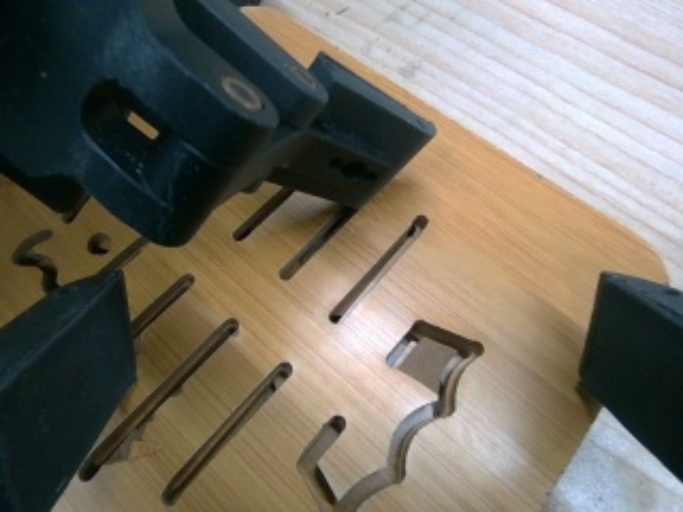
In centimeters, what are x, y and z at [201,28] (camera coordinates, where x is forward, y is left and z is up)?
(6.2, 1.9, 3.1)

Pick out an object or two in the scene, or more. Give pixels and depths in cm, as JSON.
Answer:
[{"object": "slotted wooden board", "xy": [494, 265], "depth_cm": 10.8}]

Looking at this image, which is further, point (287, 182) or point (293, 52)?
point (293, 52)

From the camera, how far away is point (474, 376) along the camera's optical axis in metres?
0.10

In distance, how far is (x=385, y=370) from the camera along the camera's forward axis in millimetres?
98

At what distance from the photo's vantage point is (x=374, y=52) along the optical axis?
0.503 ft

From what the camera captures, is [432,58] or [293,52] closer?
[293,52]

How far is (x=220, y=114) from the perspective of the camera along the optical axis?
0.05 meters

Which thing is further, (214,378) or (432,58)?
(432,58)

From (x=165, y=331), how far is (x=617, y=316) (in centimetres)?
8.6

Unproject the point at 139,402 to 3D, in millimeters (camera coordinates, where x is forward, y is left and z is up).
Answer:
(93, 41, -30)

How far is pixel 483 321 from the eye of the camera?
0.337ft

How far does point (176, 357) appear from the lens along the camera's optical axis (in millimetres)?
97

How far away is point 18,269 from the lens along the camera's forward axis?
9.9 cm

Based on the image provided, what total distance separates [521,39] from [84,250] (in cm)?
15.1

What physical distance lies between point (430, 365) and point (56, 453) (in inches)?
2.71

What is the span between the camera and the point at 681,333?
0.07m

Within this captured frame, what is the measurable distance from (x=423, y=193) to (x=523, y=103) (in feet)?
0.19
